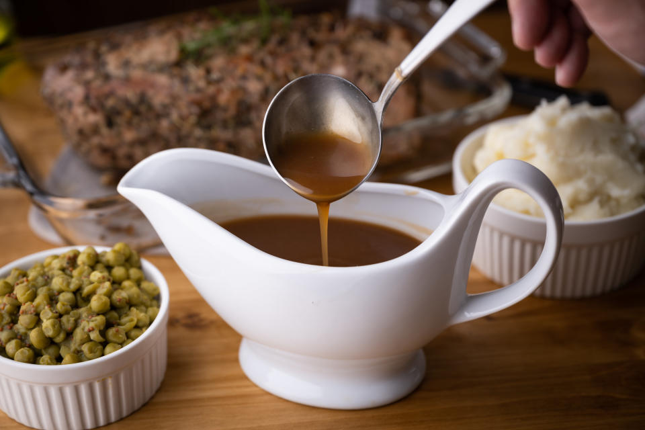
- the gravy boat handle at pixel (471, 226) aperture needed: 0.053 meters.
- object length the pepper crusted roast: 0.249 meters.
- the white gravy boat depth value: 0.465 meters.
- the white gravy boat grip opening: 0.097 meters.
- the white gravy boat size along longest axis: 0.198 meters.
